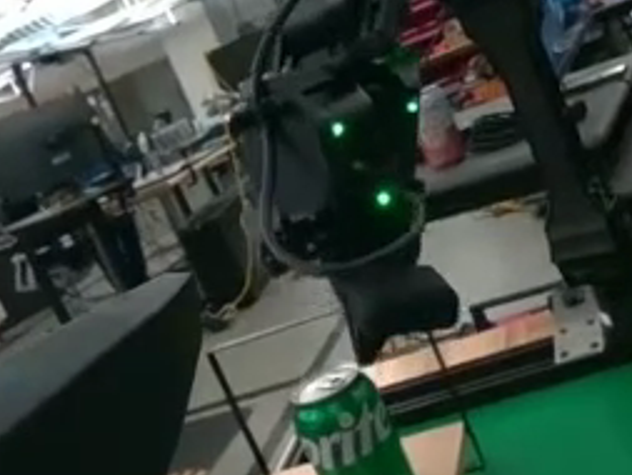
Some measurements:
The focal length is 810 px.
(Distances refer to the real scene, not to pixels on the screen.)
Between point (340, 253) and point (390, 203), the distance is 4.4 cm.
In this image, the depth of point (8, 96) is roughly 528.9 cm.
In the real scene, point (378, 243) and point (403, 426) are separated by 39.8 cm, point to point.
In the real scene, point (8, 96) and point (525, 28) are separated by 512.3 cm, point to point.
